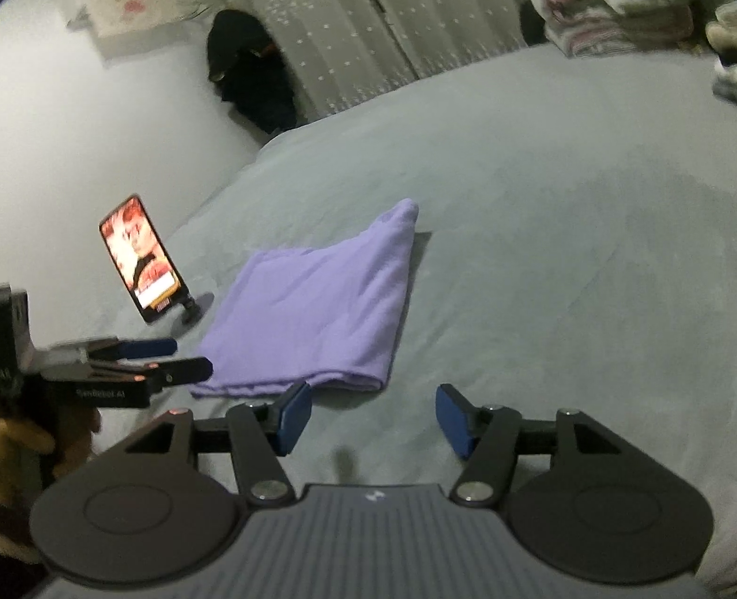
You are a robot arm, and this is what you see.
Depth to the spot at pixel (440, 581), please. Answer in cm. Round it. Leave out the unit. 3
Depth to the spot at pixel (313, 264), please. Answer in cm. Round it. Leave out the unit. 35
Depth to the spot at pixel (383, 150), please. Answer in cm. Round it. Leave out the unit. 62
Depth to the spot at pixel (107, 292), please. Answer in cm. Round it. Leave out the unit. 142
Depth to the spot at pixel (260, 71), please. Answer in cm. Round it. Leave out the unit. 206
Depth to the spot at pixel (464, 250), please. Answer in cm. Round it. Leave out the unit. 28
